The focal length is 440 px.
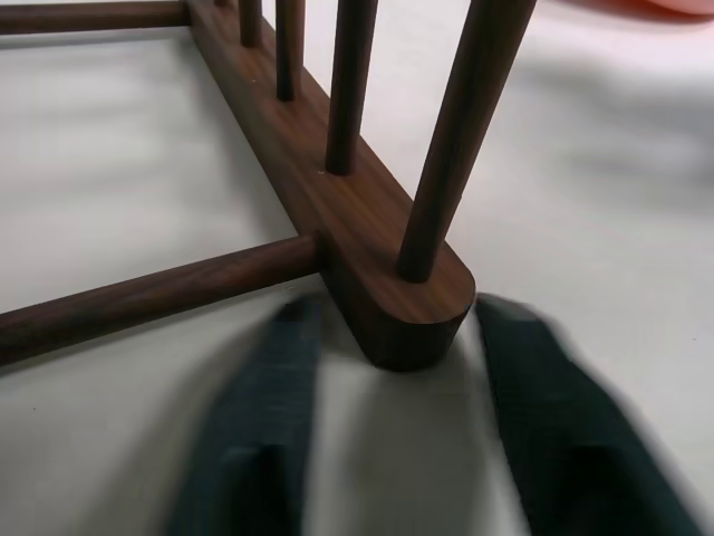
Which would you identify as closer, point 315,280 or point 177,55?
point 315,280

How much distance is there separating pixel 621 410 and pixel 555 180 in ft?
0.344

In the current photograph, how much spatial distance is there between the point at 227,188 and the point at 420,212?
7.3 cm

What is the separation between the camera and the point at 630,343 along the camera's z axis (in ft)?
0.364

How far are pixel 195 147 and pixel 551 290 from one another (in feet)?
0.392

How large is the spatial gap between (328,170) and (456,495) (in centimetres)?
8.2

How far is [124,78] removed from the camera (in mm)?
173

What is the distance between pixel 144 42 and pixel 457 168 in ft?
0.589

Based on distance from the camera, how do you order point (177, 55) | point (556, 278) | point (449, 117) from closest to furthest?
point (449, 117) < point (556, 278) < point (177, 55)

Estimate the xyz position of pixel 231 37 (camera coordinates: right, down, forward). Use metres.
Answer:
(-0.049, -0.091, 0.171)

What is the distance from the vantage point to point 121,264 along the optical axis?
0.346ft

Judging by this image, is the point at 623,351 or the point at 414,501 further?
the point at 623,351

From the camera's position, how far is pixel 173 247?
0.365ft

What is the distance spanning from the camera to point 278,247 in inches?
4.18

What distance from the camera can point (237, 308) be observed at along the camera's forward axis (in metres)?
0.105

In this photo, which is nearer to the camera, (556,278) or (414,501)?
(414,501)

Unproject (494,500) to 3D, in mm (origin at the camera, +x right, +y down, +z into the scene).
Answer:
(26, 44, 82)

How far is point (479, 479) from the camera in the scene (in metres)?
0.085

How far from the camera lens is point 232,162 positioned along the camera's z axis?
0.144 meters

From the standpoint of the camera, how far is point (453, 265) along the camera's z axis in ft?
0.324

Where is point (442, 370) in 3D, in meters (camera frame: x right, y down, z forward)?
(0.019, 0.023, 0.098)

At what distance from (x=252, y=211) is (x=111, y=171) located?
0.046 m

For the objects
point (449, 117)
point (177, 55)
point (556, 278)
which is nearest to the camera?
point (449, 117)
